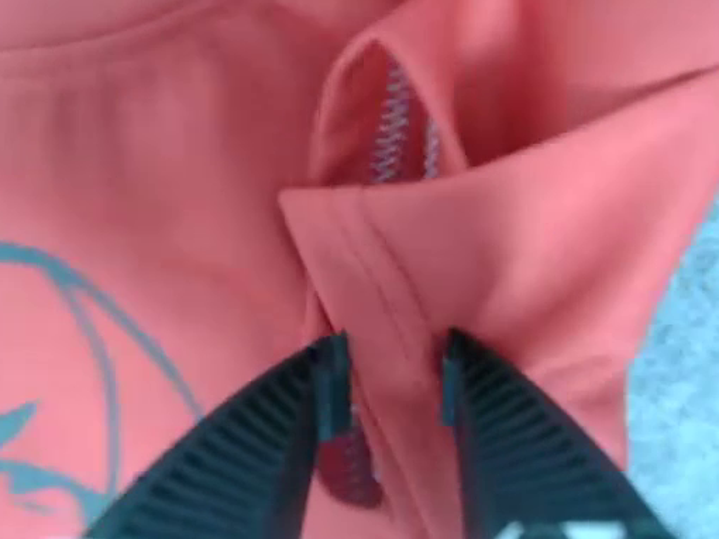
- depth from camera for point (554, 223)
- Approx. 108 millimeters.
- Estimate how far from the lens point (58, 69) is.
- Approx. 108 millimeters.
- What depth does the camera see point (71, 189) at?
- Approx. 118 millimeters.
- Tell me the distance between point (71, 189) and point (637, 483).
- Approx. 132 millimeters.
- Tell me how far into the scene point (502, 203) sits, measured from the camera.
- Approx. 108 millimeters.
